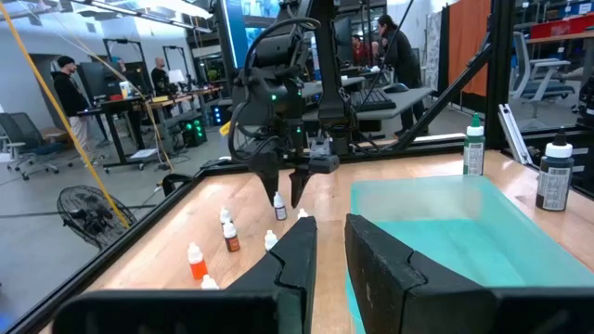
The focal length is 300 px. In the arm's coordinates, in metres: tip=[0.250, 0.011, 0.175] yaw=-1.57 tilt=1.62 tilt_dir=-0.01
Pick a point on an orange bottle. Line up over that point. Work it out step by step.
Orange bottle: at (195, 253)
Where the gripper would land: below the image
Offset right in the image ≈ -0.164 m
Offset up in the image ≈ 0.237 m
Image right, in the arm's axes = (cos(yaw), sin(yaw)) = (cos(-1.57), sin(-1.57)) = (0.001, -1.000)
Image up, in the arm's axes = (-sin(yaw), cos(yaw)) = (1.000, 0.001)
Move = offset right × image right + offset up × image up = -0.164 × (0.001, -1.000) + 0.237 × (1.000, 0.001) = (0.237, 0.164) m
Target = tip + move = (0.250, 0.011) + (0.237, 0.164) = (0.487, 0.175) m
Length of the move = √(0.237² + 0.164²) = 0.288 m
Already lined up (within 0.02 m)? 0.288 ≥ 0.02, so no
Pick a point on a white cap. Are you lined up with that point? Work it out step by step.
White cap: at (269, 236)
Where the gripper would land: below the image
Offset right in the image ≈ -0.068 m
Offset up in the image ≈ 0.251 m
Image right, in the arm's axes = (cos(yaw), sin(yaw)) = (cos(-1.57), sin(-1.57)) = (0.001, -1.000)
Image up, in the arm's axes = (-sin(yaw), cos(yaw)) = (1.000, 0.001)
Move = offset right × image right + offset up × image up = -0.068 × (0.001, -1.000) + 0.251 × (1.000, 0.001) = (0.251, 0.068) m
Target = tip + move = (0.250, 0.011) + (0.251, 0.068) = (0.501, 0.079) m
Length of the move = √(0.251² + 0.068²) = 0.260 m
Lined up (within 0.02 m)? 0.260 ≥ 0.02, so no
